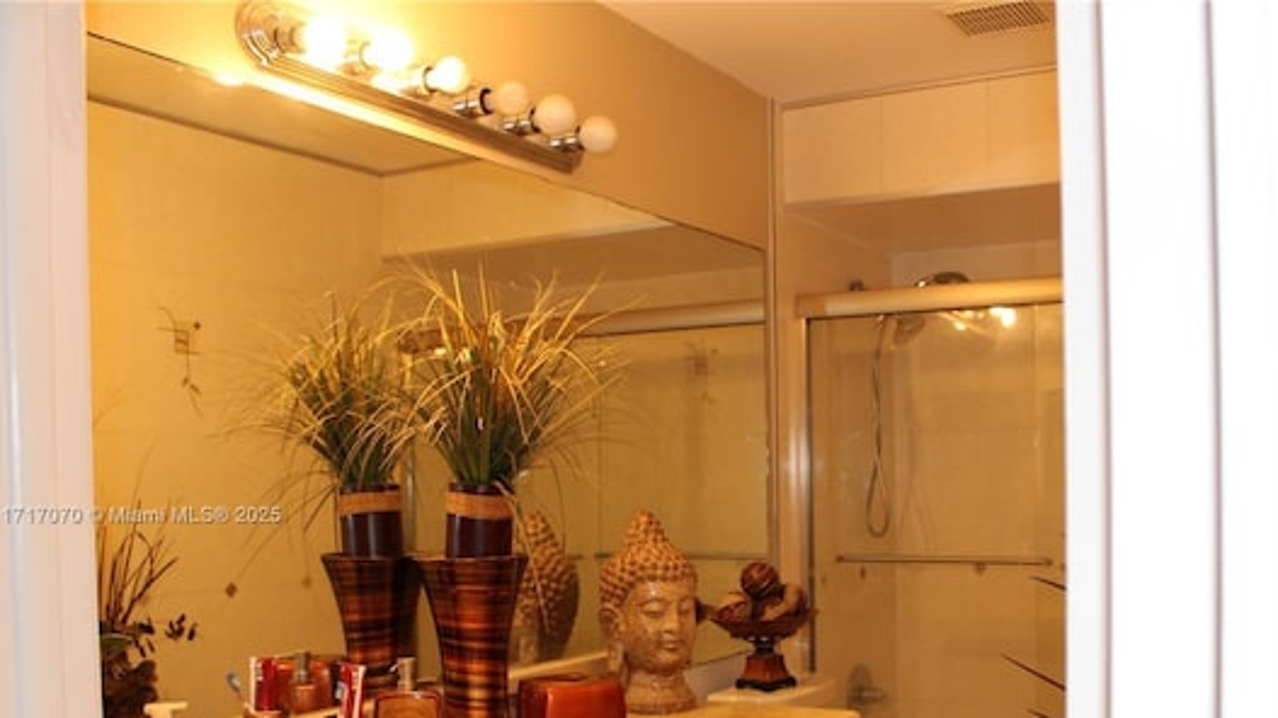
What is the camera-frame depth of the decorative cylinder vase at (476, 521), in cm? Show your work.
Edge pixels: (479, 490), (479, 558)
Actual span across the view ≈ 11.0 cm
Span in pixels = 558 − 490 = 68 px
Focal length ≈ 1230 px
Distance from the camera = focal length × actual span ÷ span in pixels = 1230 × 11.0 ÷ 68 = 199.0 cm
